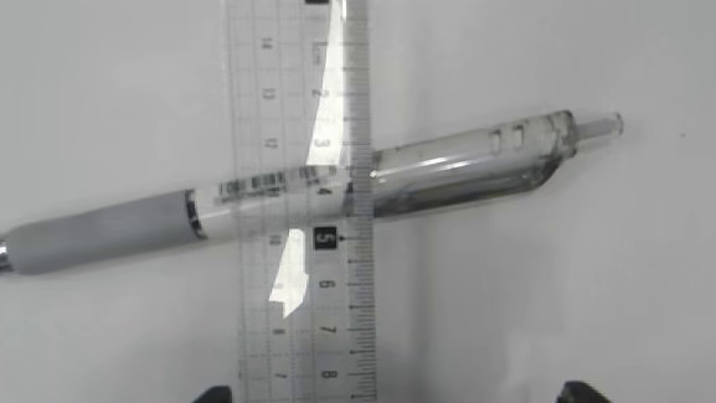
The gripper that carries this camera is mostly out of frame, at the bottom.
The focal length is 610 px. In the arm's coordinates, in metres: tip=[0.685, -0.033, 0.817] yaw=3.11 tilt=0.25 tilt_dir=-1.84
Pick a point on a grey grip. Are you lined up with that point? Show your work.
Grey grip: pixel (109, 233)
Going straight down, the gripper lands at: (385, 362)
Gap right in the image ≈ -0.058 m
Gap up in the image ≈ 0.032 m
Image right, in the arm's axes = (cos(yaw), sin(yaw)) = (cos(3.11), sin(3.11)) = (-1.000, 0.032)
Image up, in the arm's axes = (-sin(yaw), cos(yaw)) = (-0.032, -1.000)
Move = gap right × image right + gap up × image up = -0.058 × (-1.000, 0.032) + 0.032 × (-0.032, -1.000) = (0.057, -0.034) m
Target = tip + move = (0.685, -0.033) + (0.057, -0.034) = (0.742, -0.067) m
Distance to move = √(0.057² + (-0.034)²) = 0.066 m
Lined up (within 0.02 m)? 0.066 ≥ 0.02, so no
